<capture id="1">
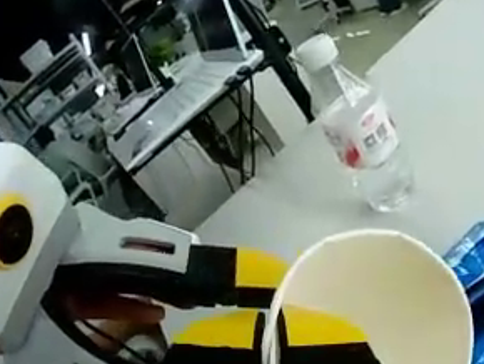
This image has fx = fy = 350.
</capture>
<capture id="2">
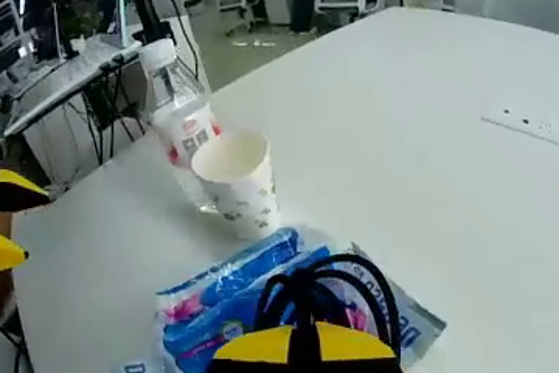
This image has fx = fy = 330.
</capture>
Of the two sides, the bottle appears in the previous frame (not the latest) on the right.
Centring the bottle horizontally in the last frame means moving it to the right.
